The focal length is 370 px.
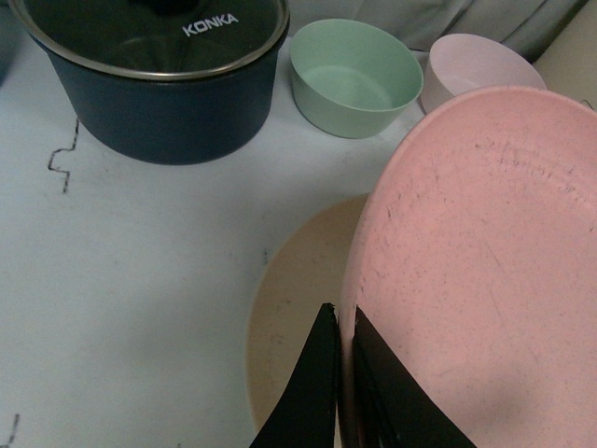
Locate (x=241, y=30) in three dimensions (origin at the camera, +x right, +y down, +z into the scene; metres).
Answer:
(-0.037, -0.127, 0.236)

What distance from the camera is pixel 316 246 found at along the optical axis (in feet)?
0.79

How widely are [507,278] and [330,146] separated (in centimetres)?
20.9

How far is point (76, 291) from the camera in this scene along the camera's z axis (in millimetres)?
225

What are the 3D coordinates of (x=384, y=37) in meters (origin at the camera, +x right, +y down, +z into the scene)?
(0.080, -0.178, 0.344)

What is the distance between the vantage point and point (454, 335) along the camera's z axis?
0.13 m

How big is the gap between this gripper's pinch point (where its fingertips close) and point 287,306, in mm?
124

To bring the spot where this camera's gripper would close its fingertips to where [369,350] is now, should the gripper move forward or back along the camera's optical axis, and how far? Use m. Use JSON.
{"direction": "back", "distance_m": 0.022}

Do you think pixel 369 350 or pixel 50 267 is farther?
pixel 50 267

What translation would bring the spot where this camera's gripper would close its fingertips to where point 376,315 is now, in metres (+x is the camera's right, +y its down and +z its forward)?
(0.016, 0.006, 0.017)

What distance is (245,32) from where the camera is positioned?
237 millimetres

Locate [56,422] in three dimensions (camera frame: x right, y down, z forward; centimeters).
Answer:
(-12.6, 10.0, 19.2)

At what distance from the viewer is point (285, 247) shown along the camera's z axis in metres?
0.23

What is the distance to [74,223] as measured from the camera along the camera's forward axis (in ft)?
0.81

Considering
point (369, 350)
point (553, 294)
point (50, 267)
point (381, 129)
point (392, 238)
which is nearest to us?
point (369, 350)

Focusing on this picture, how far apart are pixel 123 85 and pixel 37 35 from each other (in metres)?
0.05

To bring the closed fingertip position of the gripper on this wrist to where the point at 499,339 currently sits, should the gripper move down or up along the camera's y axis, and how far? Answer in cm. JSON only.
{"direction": "down", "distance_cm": 1.9}

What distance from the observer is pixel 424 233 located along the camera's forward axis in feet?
0.45

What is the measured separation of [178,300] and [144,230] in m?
0.06

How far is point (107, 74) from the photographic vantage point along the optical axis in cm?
20.8

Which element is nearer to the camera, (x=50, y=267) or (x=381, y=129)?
(x=50, y=267)

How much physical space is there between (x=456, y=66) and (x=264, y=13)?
9.13 inches

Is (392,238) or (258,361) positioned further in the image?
(258,361)

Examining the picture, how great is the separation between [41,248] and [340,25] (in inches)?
12.07

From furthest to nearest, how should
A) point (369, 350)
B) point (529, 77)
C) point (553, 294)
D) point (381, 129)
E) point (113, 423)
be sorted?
1. point (529, 77)
2. point (381, 129)
3. point (113, 423)
4. point (553, 294)
5. point (369, 350)

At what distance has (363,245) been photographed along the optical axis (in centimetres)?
9.4
